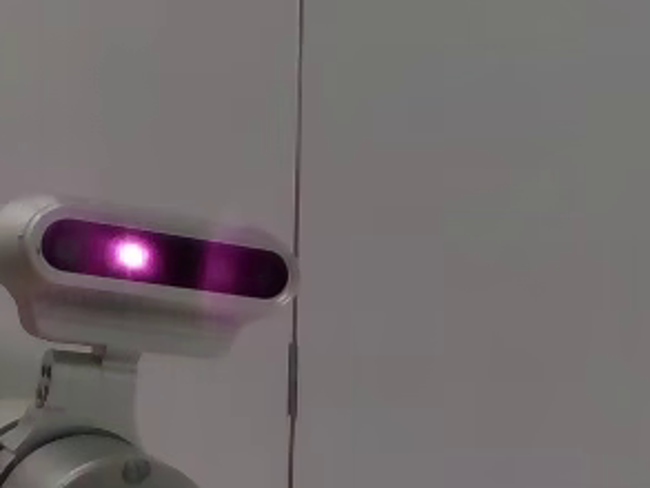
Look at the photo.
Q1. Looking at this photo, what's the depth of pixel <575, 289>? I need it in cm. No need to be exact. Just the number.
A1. 82

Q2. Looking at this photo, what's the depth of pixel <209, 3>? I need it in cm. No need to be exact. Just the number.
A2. 77

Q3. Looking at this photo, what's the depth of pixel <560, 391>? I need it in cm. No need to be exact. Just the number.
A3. 82

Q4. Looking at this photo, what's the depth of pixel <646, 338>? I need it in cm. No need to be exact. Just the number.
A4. 83

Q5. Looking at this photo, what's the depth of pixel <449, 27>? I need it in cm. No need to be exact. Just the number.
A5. 79

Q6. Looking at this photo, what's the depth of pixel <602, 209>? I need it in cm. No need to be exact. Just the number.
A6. 81

